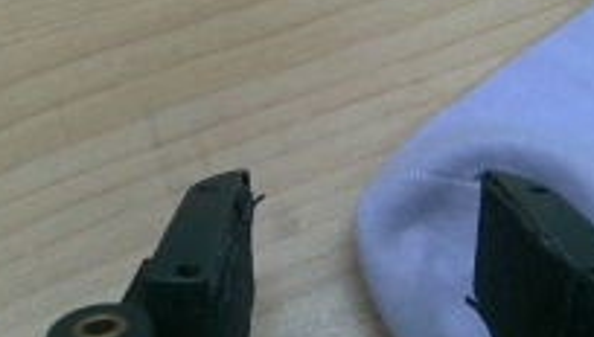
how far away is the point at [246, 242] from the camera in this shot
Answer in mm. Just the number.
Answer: 99
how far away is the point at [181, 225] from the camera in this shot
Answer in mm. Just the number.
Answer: 85
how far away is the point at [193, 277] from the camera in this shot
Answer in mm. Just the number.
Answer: 73
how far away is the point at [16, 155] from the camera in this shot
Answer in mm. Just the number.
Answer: 144
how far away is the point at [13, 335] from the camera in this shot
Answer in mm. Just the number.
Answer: 126
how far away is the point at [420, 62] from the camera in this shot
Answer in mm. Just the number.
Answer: 157
